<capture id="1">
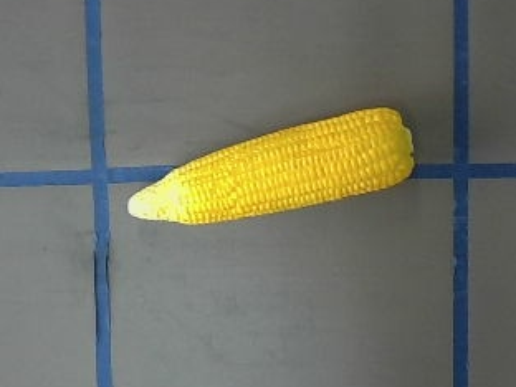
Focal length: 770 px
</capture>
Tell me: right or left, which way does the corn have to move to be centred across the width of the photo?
left

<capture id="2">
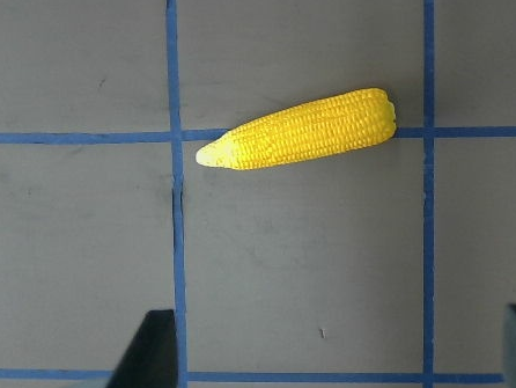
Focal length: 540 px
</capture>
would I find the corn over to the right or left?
right

